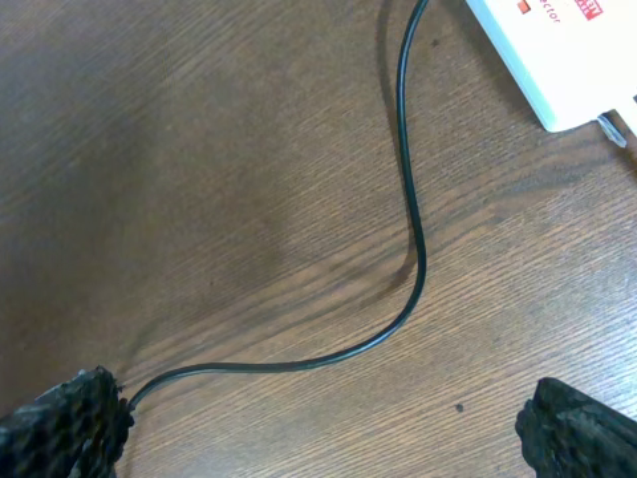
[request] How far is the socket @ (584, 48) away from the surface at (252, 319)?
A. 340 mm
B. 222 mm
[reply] B
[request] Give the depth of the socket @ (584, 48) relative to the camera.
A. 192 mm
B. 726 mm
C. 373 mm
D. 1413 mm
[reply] A
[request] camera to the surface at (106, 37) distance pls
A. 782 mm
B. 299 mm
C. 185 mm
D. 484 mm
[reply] B
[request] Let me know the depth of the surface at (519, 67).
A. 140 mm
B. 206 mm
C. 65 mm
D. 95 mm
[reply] B
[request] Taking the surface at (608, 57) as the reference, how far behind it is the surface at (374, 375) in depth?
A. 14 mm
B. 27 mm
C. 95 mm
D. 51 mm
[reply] D
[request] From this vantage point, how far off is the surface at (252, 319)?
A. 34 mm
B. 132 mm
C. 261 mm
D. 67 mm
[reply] C
